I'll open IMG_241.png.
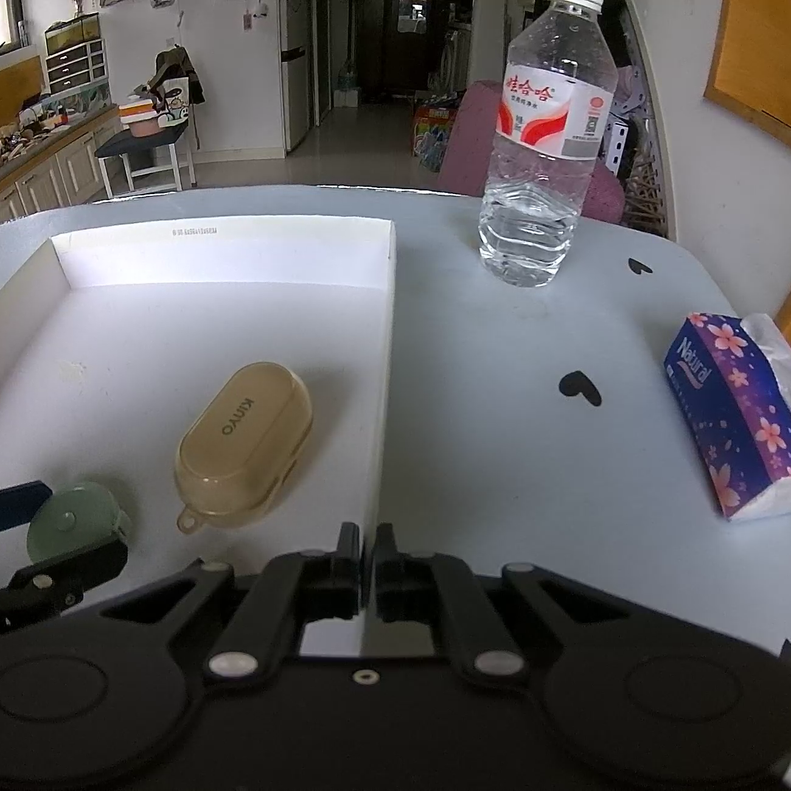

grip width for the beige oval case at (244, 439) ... 0.044 metres.
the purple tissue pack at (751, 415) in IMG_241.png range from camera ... 0.171 metres.
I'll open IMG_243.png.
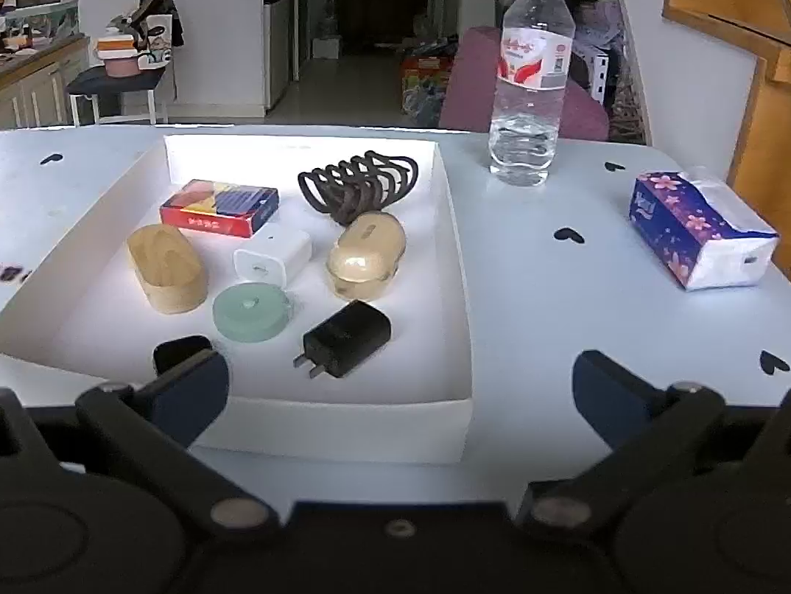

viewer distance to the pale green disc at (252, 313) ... 0.333 metres.
